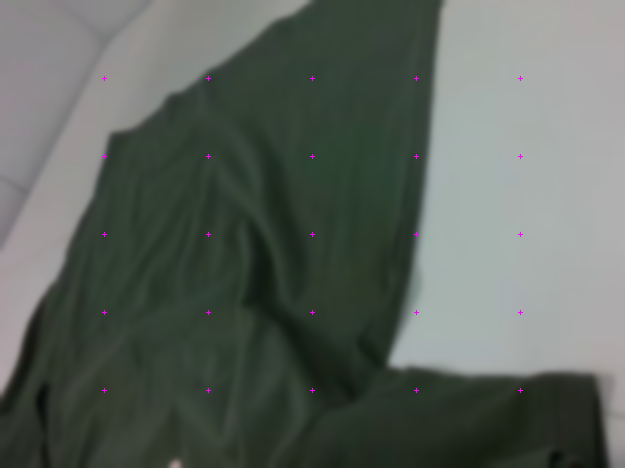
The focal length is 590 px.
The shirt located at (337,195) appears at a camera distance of 39.2cm.
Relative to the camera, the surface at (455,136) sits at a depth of 34.6cm.
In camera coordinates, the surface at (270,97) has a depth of 55.0cm.
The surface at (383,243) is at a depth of 33.7cm.
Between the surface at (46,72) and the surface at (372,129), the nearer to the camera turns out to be the surface at (372,129).
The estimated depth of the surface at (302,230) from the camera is 39.7cm.
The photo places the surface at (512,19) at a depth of 36.8cm.
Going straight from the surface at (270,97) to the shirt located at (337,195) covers 19.6cm.
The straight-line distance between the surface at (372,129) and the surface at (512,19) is 10.9cm.
